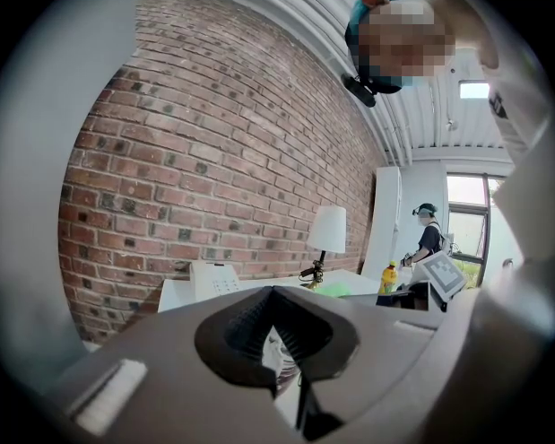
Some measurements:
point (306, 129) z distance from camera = 0.694 m.
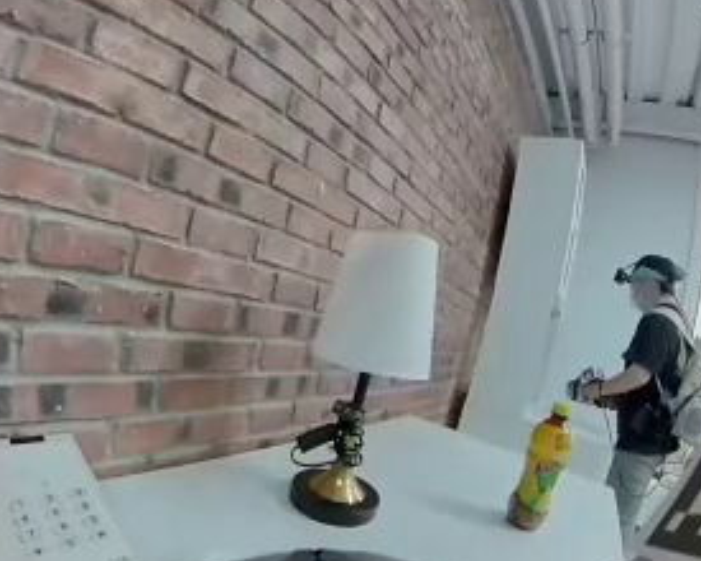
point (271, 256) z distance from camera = 0.620 m.
